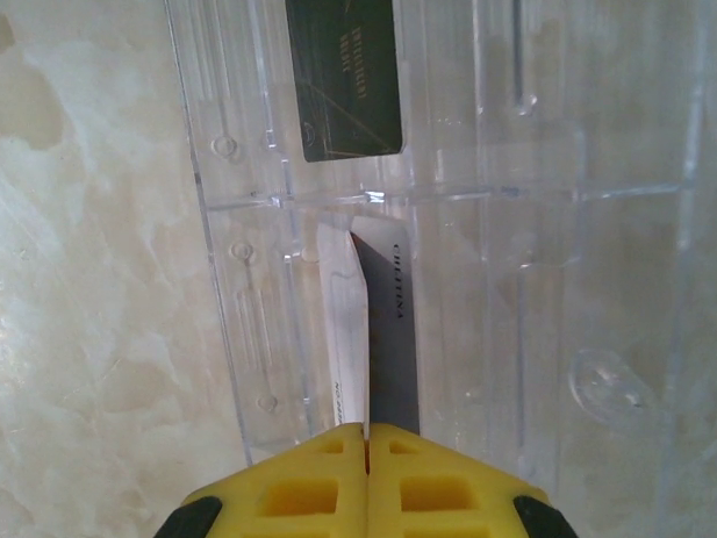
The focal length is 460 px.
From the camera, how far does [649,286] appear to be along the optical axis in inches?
7.98

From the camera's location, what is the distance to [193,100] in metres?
0.153

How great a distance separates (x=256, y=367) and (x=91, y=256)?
0.071 m

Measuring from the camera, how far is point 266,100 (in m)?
0.157

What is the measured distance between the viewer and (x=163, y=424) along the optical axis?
175 mm

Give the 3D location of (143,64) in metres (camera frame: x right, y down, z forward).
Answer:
(-0.070, -0.066, 0.148)

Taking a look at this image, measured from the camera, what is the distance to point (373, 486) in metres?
0.066

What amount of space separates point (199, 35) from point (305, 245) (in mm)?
78

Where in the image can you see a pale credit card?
(379,330)

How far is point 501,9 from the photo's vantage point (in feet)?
0.542

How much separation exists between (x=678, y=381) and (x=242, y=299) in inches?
8.21

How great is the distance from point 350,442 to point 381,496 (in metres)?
0.018

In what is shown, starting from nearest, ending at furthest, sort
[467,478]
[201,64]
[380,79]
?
[467,478], [380,79], [201,64]

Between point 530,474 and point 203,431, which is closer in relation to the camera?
point 203,431

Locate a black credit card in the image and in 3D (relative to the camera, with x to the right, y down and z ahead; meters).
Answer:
[344,74], at (-0.003, -0.045, 0.107)

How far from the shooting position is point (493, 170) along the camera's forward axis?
0.178 meters

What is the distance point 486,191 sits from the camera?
0.179 metres

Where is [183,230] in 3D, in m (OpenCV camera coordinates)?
(-0.062, -0.013, 0.162)

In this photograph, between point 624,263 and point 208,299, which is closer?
point 208,299

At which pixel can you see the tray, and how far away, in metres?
[547,226], 0.187 metres
